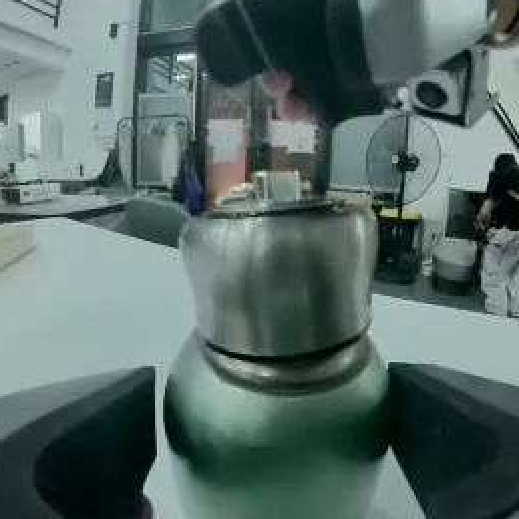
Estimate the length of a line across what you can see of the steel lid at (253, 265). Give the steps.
Actual span ≈ 4.1 cm
Endpoints: (186, 265), (373, 265)
Apparent span = 373 - 186 = 187 px
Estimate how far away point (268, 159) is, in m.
3.378
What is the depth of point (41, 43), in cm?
285.2
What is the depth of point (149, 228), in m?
0.716
